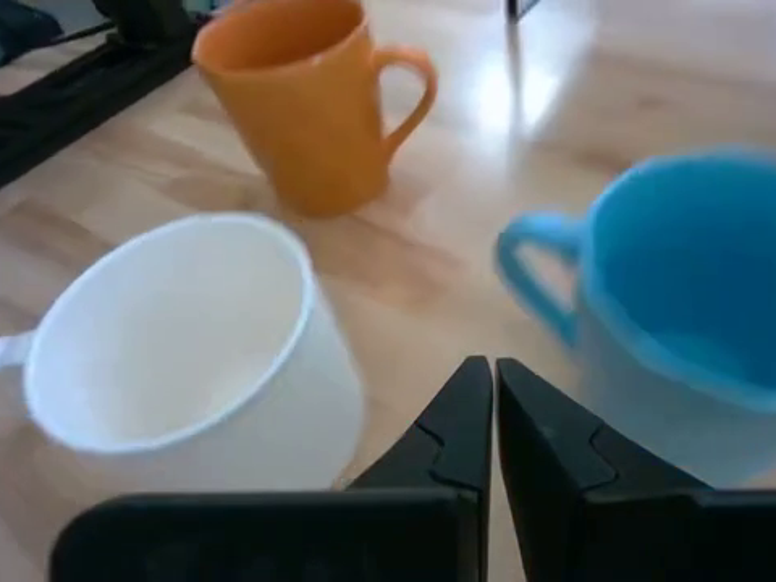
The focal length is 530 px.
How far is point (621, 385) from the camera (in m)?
0.144
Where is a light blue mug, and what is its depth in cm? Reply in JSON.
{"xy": [750, 324], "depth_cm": 19.7}
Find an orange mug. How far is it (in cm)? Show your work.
Position in the image: (322, 128)
Endpoints: (244, 141), (386, 47)
Span in pixels = sqrt((386 - 244)^2 + (141 - 47)^2) = 170 px
True span: about 8.5 cm
Depth = focal length * true span / span in pixels = 530 * 8.5 / 170 = 26.5 cm
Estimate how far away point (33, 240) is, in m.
0.326
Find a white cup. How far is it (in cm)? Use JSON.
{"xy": [193, 382], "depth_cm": 21.6}
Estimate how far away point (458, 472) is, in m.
0.062
